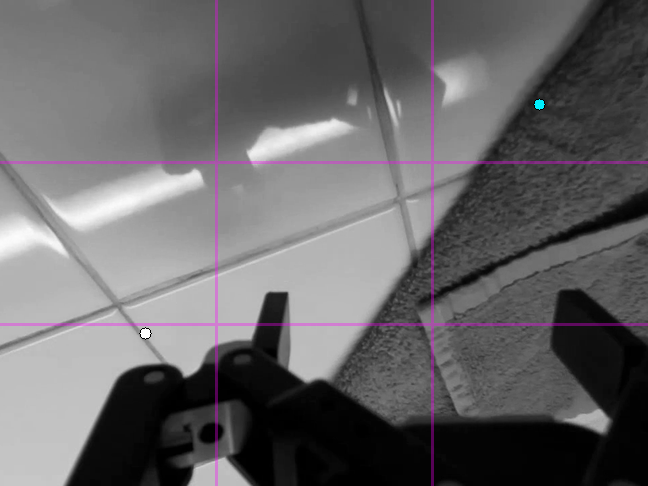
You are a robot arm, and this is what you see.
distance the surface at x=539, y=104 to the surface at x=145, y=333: 17.0 cm
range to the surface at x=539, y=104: 17.0 cm
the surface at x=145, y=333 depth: 19.7 cm
